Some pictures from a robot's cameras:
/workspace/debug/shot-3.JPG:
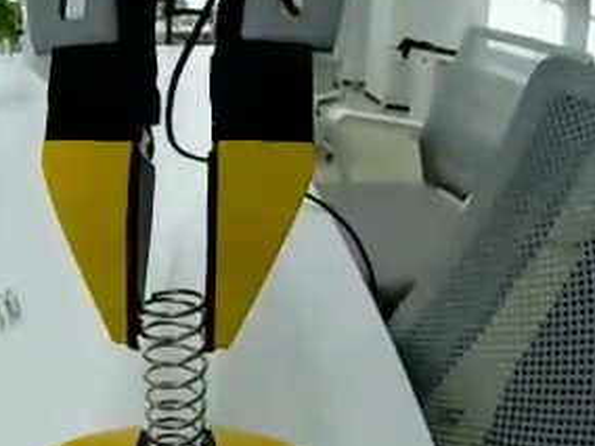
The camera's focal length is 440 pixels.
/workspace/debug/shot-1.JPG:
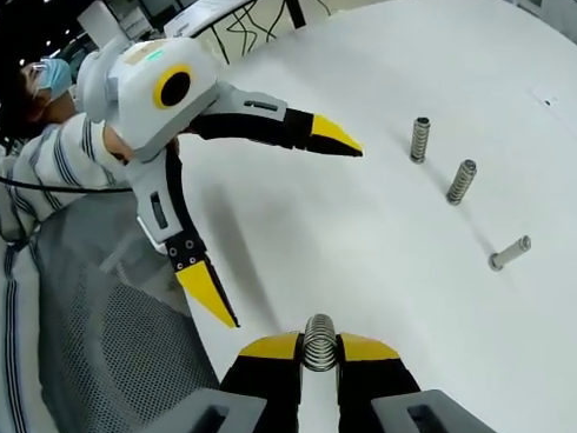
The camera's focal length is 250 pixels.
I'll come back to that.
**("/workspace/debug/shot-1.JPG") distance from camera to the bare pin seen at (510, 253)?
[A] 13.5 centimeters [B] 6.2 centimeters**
A

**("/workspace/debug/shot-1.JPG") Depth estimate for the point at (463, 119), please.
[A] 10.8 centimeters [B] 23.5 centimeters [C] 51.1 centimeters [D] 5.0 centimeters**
B

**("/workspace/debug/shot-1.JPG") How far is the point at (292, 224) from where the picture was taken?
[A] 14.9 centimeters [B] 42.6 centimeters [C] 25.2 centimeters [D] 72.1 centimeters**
C

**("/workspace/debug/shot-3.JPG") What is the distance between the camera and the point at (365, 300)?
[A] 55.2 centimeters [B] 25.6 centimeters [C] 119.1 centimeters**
B

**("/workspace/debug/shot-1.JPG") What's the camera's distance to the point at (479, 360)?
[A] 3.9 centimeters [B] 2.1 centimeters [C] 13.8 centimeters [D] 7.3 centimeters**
C

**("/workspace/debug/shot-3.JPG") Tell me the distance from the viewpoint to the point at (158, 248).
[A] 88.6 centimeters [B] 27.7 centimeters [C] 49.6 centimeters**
B

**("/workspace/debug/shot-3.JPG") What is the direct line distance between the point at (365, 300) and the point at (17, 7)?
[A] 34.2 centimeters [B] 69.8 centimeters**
B

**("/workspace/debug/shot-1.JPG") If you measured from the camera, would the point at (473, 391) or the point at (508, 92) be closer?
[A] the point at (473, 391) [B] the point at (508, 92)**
A

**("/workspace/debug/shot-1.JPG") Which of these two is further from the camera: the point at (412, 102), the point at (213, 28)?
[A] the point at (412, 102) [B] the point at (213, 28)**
B

